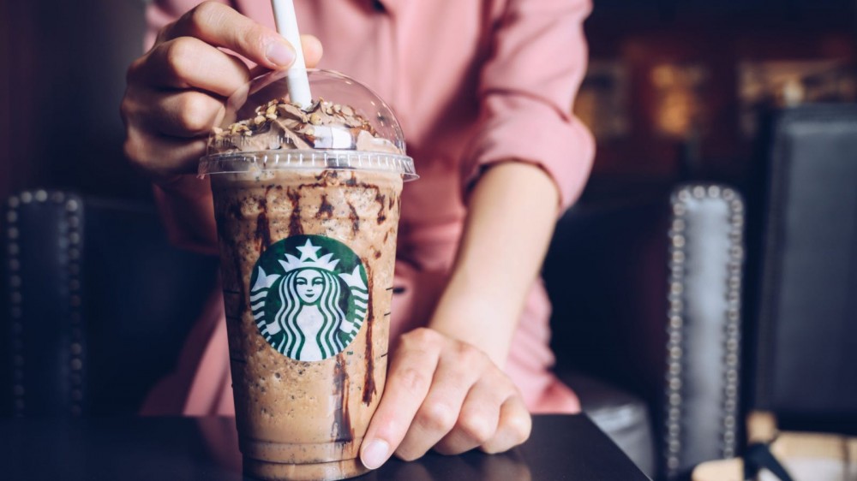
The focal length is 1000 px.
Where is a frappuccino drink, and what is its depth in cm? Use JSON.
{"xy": [306, 270], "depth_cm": 45.7}
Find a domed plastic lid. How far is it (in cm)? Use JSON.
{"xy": [307, 129], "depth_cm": 46.7}
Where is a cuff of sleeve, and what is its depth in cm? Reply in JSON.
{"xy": [532, 144], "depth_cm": 65.5}
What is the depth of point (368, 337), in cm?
47.6
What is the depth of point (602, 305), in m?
0.952
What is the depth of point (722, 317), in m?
0.843
